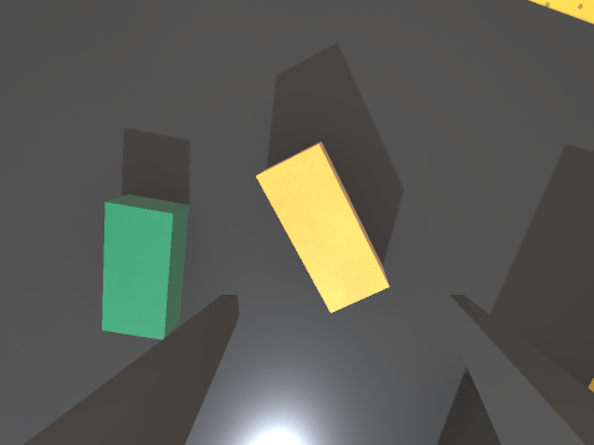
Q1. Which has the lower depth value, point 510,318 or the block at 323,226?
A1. block at 323,226

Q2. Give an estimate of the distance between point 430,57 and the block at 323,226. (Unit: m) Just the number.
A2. 0.099

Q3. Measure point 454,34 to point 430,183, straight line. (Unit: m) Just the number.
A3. 0.073

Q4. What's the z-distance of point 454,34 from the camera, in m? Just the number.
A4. 0.183

